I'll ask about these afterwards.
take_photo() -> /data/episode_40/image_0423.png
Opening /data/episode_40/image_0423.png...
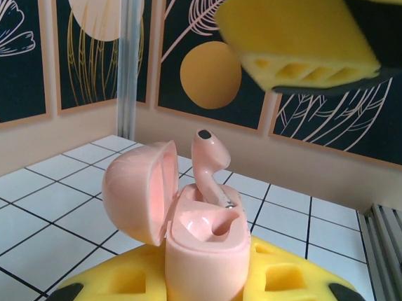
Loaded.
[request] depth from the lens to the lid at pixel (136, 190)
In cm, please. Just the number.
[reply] 7.4
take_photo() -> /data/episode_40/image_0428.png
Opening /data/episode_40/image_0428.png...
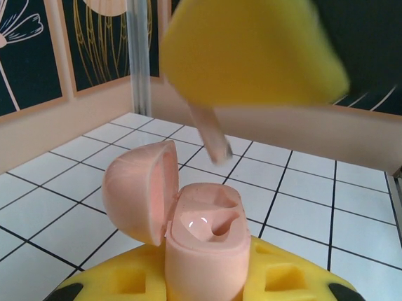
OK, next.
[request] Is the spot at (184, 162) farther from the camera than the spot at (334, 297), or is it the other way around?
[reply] spot at (184, 162)
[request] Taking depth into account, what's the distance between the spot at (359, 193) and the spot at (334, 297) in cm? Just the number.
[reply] 55.6
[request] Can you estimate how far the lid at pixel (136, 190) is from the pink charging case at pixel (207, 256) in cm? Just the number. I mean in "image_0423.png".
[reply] 2.5
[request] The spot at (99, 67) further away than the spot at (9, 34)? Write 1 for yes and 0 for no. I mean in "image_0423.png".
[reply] 1
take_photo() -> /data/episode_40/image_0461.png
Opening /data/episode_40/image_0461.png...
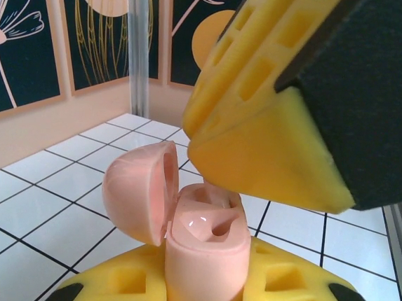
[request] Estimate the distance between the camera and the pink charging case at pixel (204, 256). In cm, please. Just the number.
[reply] 6.4
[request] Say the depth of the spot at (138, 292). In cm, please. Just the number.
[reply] 7.6
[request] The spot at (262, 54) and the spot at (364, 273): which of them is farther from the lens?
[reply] spot at (364, 273)
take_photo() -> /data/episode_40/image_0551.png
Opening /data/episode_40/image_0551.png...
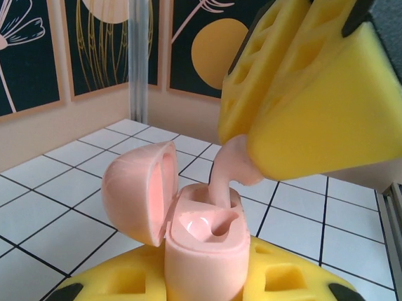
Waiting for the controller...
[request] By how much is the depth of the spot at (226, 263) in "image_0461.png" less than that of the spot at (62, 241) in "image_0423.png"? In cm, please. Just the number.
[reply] 35.6
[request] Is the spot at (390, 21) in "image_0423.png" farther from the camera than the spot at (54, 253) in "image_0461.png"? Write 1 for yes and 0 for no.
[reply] 0
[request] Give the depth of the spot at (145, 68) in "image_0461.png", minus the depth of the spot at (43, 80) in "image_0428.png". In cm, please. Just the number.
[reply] 25.8
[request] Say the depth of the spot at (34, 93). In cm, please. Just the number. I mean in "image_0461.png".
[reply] 56.8
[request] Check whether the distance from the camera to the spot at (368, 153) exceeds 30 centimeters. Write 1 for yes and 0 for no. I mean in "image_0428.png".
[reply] 1
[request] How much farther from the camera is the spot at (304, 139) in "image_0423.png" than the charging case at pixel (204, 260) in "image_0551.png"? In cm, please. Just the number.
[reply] 64.2
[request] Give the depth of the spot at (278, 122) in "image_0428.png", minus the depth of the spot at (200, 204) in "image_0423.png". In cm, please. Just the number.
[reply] 65.1
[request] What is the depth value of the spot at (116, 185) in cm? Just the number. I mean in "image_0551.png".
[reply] 7.3
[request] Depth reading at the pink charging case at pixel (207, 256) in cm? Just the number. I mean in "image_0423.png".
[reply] 6.6
